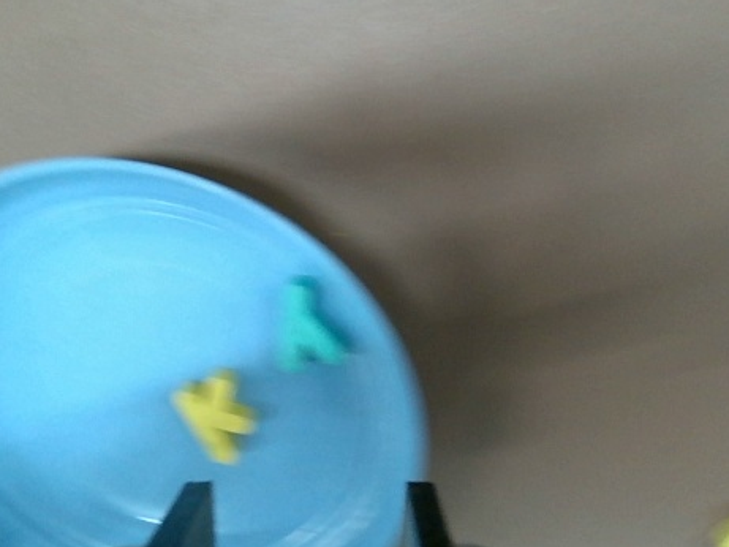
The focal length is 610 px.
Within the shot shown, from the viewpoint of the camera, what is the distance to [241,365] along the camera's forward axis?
219 mm

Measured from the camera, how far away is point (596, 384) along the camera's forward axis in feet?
0.739

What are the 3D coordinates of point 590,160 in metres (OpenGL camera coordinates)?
(0.073, 0.036, -0.199)

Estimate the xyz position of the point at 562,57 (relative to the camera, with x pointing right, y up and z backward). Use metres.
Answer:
(0.060, 0.066, -0.189)

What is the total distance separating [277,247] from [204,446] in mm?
89

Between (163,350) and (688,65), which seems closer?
(688,65)

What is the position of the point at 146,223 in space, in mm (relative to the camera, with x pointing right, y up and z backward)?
(-72, 16, -201)

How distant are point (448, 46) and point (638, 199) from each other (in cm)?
8.0

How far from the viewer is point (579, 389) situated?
0.741 feet

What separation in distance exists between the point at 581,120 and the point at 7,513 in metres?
0.258

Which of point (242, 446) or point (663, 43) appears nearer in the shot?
point (663, 43)

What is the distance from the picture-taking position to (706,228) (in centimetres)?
20.5

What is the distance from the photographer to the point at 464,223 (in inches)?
8.15

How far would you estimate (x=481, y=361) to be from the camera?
223 millimetres

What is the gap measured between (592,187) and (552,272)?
1.22 inches

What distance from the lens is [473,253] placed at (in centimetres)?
21.0

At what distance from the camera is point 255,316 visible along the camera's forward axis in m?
0.212

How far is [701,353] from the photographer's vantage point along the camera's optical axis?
22.0 cm

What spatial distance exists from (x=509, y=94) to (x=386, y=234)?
0.059 m

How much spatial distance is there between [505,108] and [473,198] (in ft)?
0.098

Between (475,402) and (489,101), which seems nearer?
(489,101)
